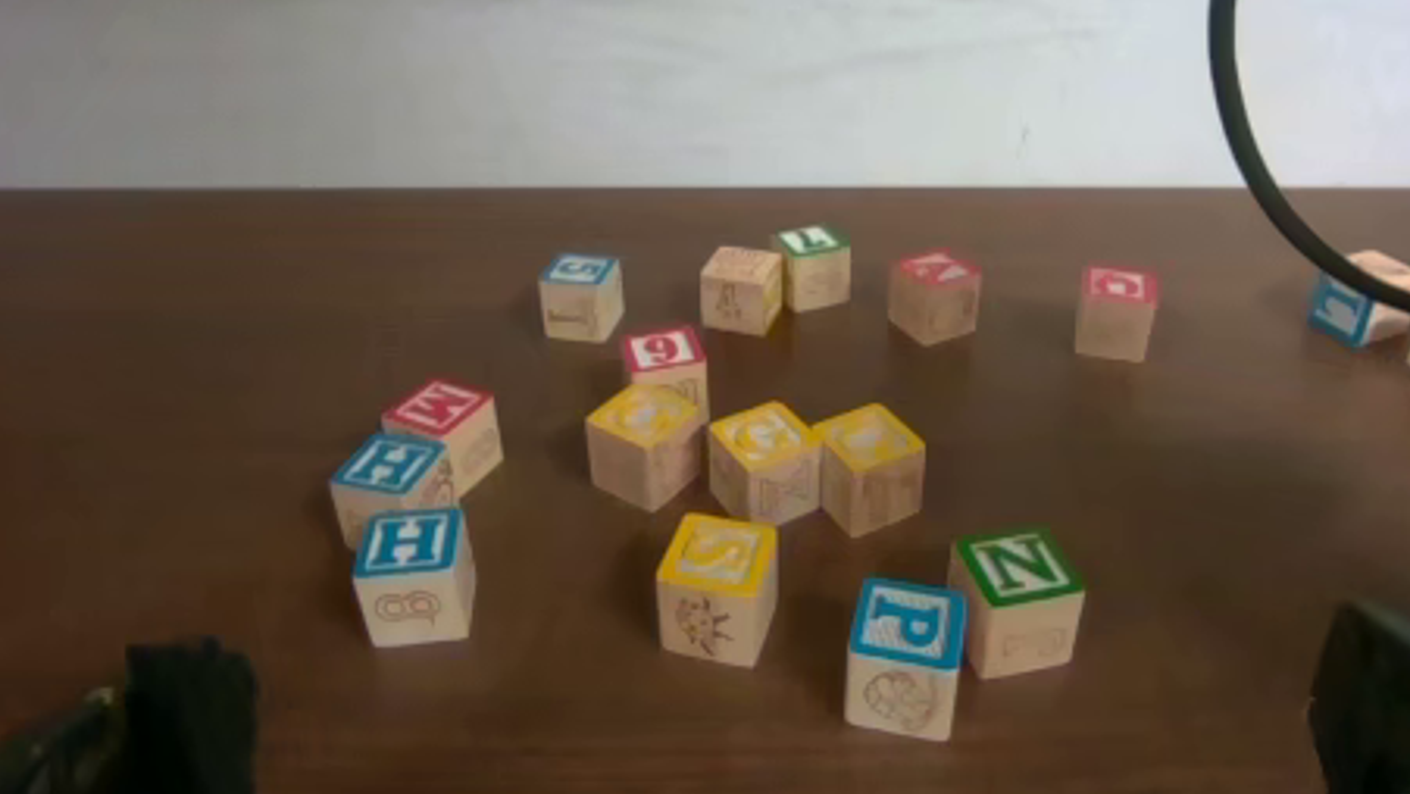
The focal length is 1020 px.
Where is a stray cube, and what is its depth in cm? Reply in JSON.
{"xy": [908, 645], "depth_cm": 27.7}
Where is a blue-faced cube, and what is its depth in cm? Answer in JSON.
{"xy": [414, 557], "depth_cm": 30.6}
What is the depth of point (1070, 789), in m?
0.270
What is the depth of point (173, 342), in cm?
47.8
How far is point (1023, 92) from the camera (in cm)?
59.4
